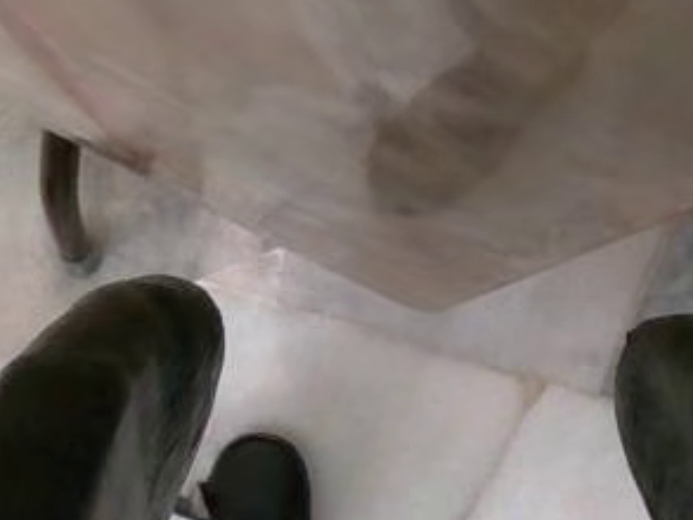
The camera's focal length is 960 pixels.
How far is the surface at x=464, y=206 to the surface at x=140, y=43? 77 millimeters
How far does the camera sit from the surface at x=344, y=20? 138 millimeters
Is the gap between the camera and the surface at x=140, y=43 smaller than 300 millimeters? yes
The surface at x=509, y=481 vs the surface at x=379, y=143: is the first one farther from the camera? yes
Which lies at a shorter distance from the camera: the surface at x=464, y=206 or the surface at x=467, y=362? the surface at x=464, y=206
Need depth of the surface at x=457, y=124 from the camera. 162 millimeters
